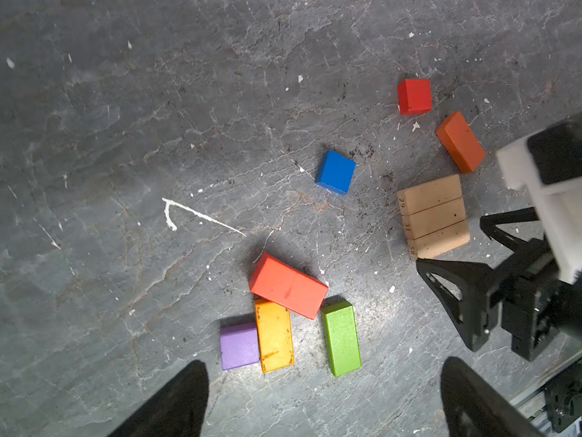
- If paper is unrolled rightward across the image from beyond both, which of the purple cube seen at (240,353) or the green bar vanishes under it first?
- The purple cube
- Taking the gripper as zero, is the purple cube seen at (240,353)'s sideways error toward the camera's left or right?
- Left
